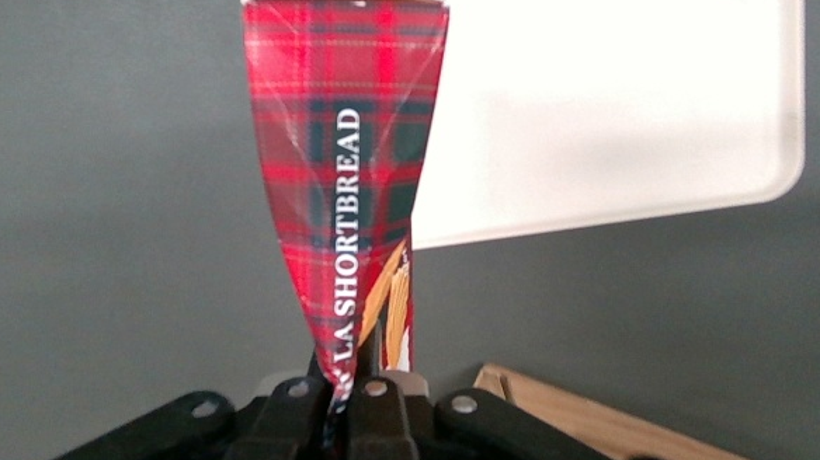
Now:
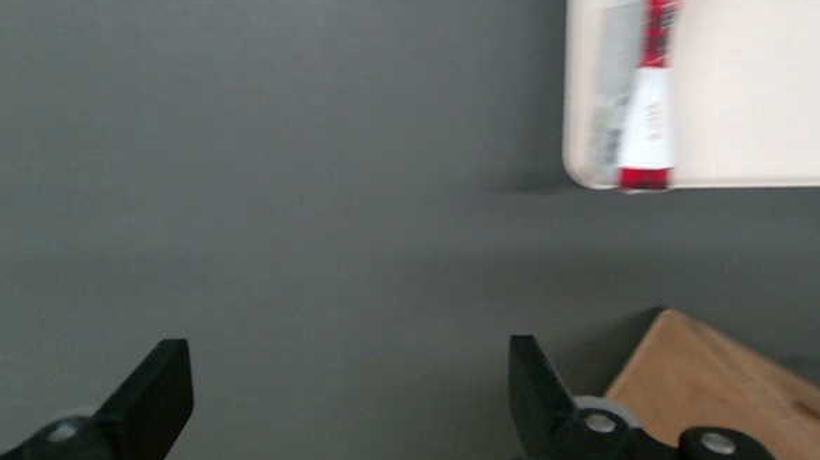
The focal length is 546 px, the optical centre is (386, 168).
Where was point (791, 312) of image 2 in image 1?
[614, 351]
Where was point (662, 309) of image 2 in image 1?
[483, 364]
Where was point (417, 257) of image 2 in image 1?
[218, 342]
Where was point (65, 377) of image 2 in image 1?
out of view
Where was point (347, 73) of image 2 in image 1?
[106, 161]
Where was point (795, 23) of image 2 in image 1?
[558, 54]
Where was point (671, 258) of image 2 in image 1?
[482, 312]
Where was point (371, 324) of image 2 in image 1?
hidden
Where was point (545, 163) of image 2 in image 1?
hidden
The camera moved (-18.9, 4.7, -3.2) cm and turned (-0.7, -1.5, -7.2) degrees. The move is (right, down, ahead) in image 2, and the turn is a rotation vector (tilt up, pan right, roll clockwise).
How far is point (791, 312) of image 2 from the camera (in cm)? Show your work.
Match in image 1: (614, 351)
Lens distortion: small
With the camera's turn undone = (614, 351) rotated by (0.7, 1.5, 7.2) degrees = (605, 374)
Shift in x = 605 - 791 = -186 px
Pixels from centre = 605 - 386 = 219 px
Depth = (focal length · move right - pixels from centre · move ahead) / shift = (546 · (-18.9) - 219 · (-3.2)) / (-186) = (-10319.4 - (-700.8)) / (-186) = -9618.6 / (-186) = 51.7 cm
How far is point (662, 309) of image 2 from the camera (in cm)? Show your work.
Match in image 1: (483, 364)
Lens distortion: small
With the camera's turn undone = (483, 364) rotated by (0.7, 1.5, 7.2) degrees = (472, 369)
Shift in x = 472 - 662 = -190 px
Pixels from centre = 472 - 386 = 86 px
Depth = (focal length · move right - pixels from centre · move ahead) / shift = (546 · (-18.9) - 86 · (-3.2)) / (-190) = (-10319.4 - (-275.2)) / (-190) = -10044.2 / (-190) = 52.9 cm
